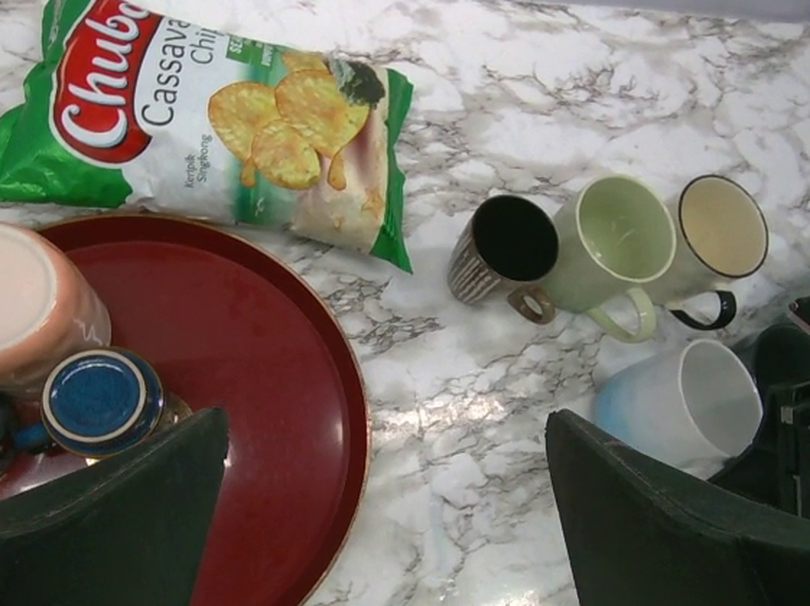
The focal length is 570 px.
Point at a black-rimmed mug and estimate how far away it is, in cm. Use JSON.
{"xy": [721, 233], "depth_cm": 45.9}
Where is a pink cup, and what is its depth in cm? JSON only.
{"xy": [2, 296], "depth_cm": 29.0}
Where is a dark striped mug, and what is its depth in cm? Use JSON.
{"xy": [506, 244], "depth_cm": 43.7}
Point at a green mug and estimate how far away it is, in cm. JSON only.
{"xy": [615, 237], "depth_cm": 47.8}
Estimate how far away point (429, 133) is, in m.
0.497
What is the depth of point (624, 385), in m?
0.434
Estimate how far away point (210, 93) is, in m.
0.353
